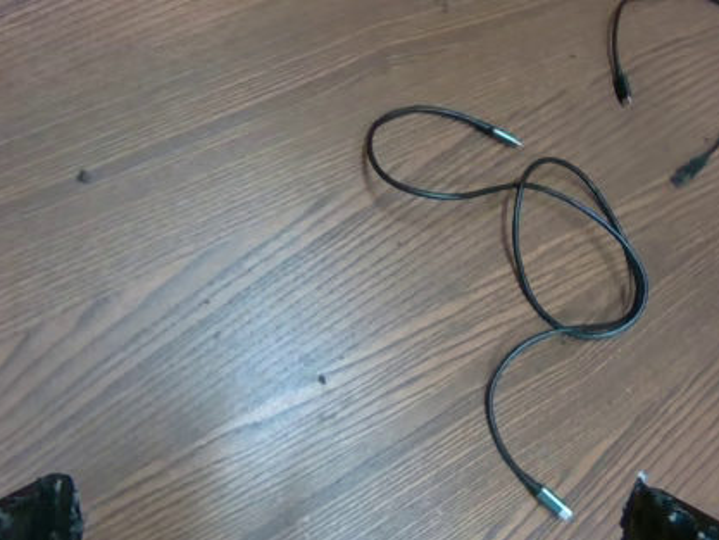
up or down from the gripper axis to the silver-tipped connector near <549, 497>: down
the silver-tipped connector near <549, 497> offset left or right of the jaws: 14.5cm right
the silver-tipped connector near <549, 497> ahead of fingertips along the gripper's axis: 25.3cm
